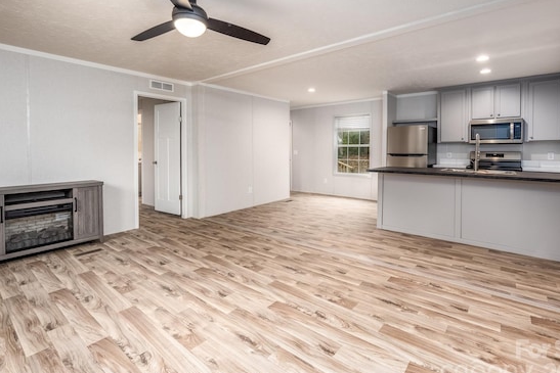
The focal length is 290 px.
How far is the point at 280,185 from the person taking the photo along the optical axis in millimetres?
7321

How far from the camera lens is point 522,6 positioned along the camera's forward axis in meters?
2.42

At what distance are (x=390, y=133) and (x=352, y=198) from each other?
2267mm

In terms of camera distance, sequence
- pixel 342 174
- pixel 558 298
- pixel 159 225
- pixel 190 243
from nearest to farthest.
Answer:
pixel 558 298 → pixel 190 243 → pixel 159 225 → pixel 342 174

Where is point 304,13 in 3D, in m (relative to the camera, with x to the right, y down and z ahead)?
(0.23, -1.61, 2.68)

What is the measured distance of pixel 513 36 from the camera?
3.06 meters

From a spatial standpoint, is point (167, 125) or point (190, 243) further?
point (167, 125)

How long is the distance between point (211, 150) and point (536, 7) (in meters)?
4.88

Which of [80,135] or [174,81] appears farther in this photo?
[174,81]

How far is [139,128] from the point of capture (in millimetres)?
7564

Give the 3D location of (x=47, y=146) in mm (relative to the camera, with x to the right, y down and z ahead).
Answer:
(-3033, -527, 3976)

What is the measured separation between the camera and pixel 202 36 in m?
3.22

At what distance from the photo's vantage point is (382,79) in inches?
198

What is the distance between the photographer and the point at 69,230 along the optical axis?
12.9 feet

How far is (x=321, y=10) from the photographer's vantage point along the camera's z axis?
2613mm

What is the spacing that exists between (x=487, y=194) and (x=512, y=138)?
1.92m

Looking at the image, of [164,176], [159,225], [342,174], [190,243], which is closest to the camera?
[190,243]

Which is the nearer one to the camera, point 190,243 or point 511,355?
point 511,355

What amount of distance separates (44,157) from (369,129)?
6.43 meters

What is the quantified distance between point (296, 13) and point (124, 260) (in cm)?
325

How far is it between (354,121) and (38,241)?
6.72 m

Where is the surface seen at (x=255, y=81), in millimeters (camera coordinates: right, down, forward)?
(-434, -1912, 5283)

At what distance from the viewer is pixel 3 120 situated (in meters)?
3.62
